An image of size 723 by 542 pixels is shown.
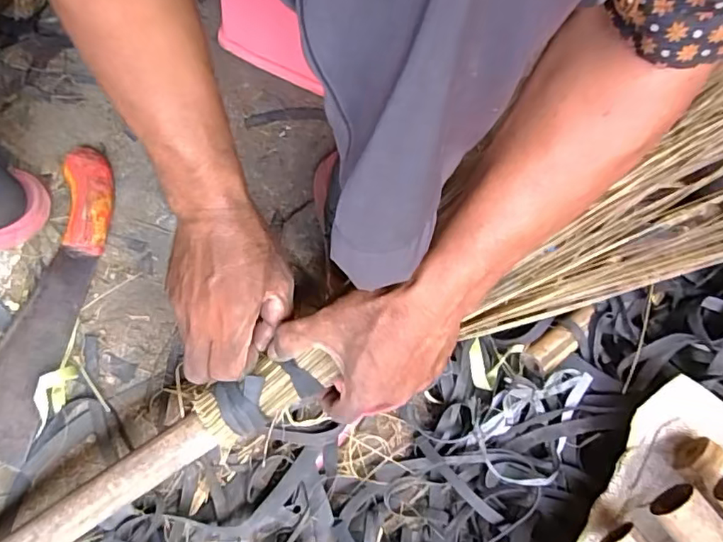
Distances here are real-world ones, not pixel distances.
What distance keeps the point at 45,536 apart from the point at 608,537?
1.510 ft

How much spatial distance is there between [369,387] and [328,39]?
23.3 centimetres

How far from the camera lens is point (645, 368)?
0.56 metres

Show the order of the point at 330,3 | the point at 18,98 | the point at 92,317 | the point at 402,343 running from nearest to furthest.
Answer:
the point at 330,3 → the point at 402,343 → the point at 92,317 → the point at 18,98

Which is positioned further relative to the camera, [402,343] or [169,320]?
[169,320]

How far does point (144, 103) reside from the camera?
34.9 centimetres

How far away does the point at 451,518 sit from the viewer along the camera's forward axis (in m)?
0.55

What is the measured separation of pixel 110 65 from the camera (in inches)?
13.28

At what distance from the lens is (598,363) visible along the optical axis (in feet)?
1.93

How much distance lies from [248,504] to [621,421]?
1.212 feet

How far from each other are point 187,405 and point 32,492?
154mm

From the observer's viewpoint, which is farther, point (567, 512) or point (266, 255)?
point (567, 512)

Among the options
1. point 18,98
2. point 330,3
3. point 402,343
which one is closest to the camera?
point 330,3

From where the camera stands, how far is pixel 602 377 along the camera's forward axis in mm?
571

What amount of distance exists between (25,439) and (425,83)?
1.608 ft

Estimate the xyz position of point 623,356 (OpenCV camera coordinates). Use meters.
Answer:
(0.284, 0.093, 0.605)

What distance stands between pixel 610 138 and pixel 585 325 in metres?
0.31

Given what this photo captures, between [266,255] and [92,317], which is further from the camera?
[92,317]

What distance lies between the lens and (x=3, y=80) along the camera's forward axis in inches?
25.74

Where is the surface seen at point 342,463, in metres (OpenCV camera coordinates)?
(-0.020, 0.200, 0.565)

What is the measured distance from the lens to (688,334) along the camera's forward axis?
555mm

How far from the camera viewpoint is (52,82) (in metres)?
0.65

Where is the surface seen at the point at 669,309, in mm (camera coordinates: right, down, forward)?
(338, 43, 617)
